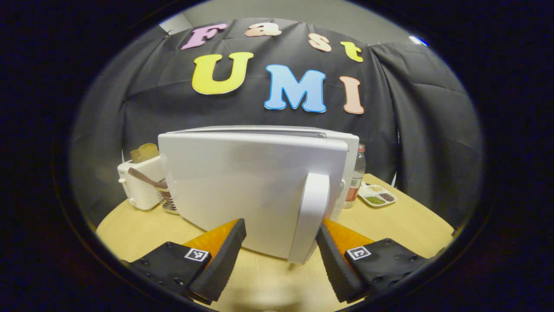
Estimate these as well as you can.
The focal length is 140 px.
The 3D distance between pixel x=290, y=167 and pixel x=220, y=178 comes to 10cm.
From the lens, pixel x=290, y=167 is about 14cm away.
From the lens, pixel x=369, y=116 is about 77cm away.
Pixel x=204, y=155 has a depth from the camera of 17cm.
